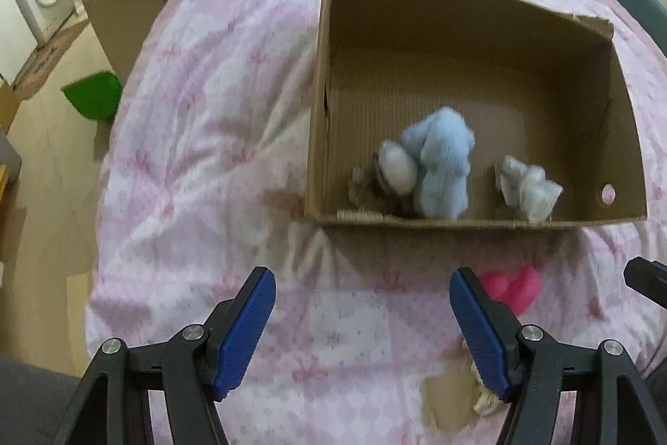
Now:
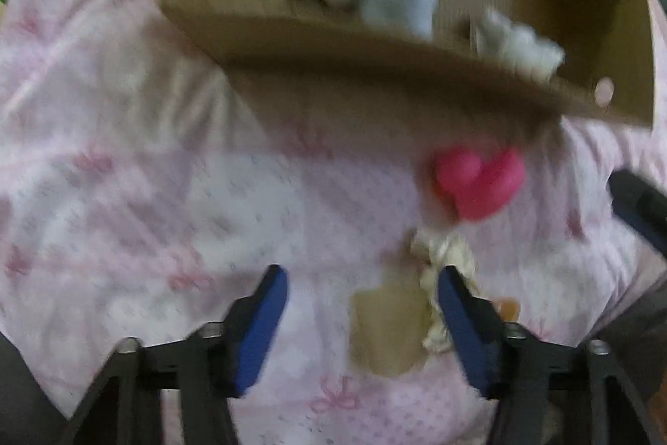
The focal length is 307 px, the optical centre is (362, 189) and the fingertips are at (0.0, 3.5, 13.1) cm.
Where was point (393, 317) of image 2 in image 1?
[452, 392]
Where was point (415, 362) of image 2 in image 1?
[469, 422]
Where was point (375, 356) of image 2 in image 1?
[440, 420]
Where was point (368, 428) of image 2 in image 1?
out of view
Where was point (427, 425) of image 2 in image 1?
out of view
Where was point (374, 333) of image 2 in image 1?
[439, 405]
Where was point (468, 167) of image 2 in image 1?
[499, 285]
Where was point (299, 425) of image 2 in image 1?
out of view
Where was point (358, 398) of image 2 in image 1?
out of view
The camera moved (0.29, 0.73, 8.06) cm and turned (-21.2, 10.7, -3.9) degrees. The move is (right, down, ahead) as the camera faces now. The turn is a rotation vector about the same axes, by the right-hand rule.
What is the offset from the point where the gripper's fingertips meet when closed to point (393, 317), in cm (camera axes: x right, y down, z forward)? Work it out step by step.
Match in image 1: (452, 392)
Lens distortion: too large to triangulate
Depth ≈ 14.9 cm
Right of the camera ≈ 1.6 cm
Down from the camera ≈ 6.7 cm
Offset = (right, down, depth) - fingertips = (1.6, 6.7, 14.9) - (0.0, 3.5, 13.1) = (1.6, 3.2, 1.8) cm
Between the fingers? no
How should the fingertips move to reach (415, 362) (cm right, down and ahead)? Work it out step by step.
Match in image 1: (469, 422)
Lens distortion: too large to triangulate
Depth ≈ 14.2 cm
Right of the camera ≈ 2.8 cm
Down from the camera ≈ 9.1 cm
Offset = (right, down, depth) - fingertips = (2.8, 9.1, 14.2) - (0.0, 3.5, 13.1) = (2.8, 5.6, 1.1) cm
Between the fingers? no
